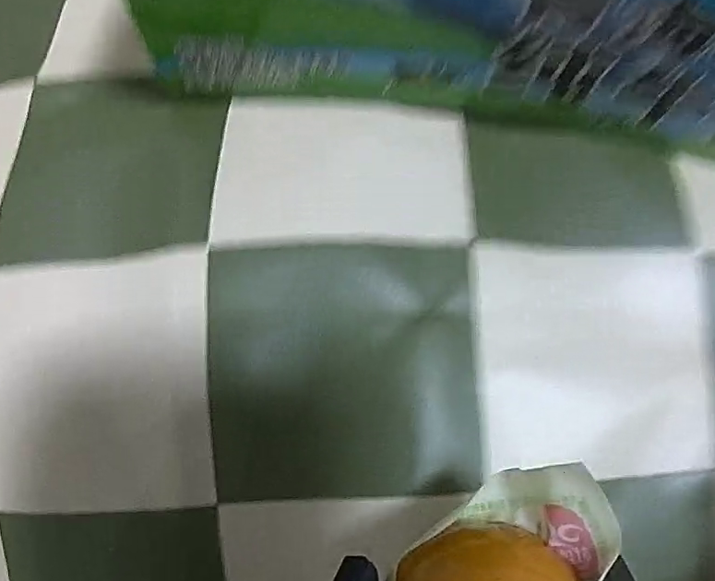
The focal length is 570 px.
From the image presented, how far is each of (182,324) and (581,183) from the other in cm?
13.4

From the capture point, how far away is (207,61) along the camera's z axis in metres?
0.157

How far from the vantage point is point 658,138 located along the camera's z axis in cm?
17.3

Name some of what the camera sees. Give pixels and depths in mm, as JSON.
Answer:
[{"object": "green-and-white checked tablecloth", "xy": [327, 367], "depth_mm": 160}]

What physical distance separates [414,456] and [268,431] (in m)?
0.042

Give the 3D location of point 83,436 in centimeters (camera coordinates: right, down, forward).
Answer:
(-8.2, 3.7, 15.0)

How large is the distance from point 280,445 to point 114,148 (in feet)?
0.366

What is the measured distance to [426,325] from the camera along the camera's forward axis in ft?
0.541

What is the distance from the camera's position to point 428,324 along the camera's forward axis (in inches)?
6.49

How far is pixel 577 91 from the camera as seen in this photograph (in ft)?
0.508

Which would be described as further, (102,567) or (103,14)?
(103,14)

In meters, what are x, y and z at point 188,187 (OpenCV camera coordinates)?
(-0.054, -0.034, 0.173)

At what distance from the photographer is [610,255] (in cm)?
17.3

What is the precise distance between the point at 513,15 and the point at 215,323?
0.374ft

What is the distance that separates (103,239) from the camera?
0.166m

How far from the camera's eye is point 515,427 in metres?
0.157
